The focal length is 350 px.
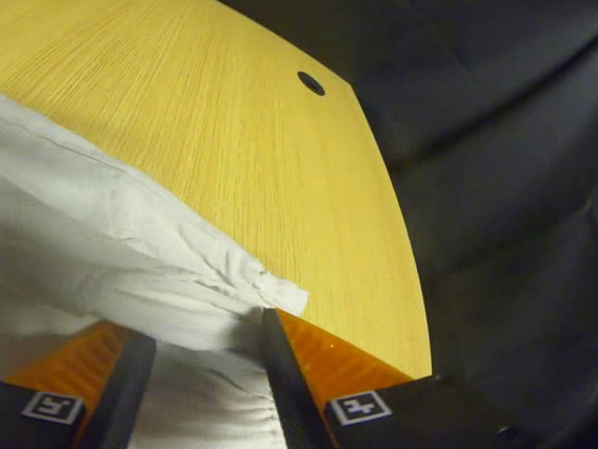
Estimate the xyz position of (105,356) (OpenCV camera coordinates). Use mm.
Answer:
(-64, 58, 100)

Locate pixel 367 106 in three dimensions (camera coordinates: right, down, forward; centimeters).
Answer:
(16.9, -28.9, 71.7)

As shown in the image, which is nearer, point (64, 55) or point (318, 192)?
point (64, 55)

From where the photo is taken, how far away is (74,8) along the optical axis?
0.735ft

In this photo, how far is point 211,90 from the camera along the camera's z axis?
30.2cm

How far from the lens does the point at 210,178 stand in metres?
0.24

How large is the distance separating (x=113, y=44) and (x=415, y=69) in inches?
23.66

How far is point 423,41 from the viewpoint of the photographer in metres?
0.55

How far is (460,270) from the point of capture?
653 mm

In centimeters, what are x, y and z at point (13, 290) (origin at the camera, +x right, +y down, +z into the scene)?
(-11.8, 3.9, 10.5)

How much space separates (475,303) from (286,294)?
1.855ft

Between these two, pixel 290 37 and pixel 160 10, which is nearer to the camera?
pixel 160 10

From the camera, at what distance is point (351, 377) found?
0.10m

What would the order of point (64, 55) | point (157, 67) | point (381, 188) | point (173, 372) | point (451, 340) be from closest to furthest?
point (173, 372)
point (64, 55)
point (157, 67)
point (381, 188)
point (451, 340)

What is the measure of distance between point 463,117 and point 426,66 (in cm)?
14.6

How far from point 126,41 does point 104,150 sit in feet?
0.56

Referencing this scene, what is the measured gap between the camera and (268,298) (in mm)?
200

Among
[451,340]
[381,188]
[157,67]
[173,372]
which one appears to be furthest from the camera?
[451,340]

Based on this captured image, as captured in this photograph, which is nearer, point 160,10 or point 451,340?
point 160,10

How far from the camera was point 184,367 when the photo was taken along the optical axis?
5.78 inches

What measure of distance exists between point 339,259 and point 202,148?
6.25 inches

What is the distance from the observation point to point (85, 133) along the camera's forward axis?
183 mm

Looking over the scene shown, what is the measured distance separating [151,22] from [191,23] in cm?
7.3
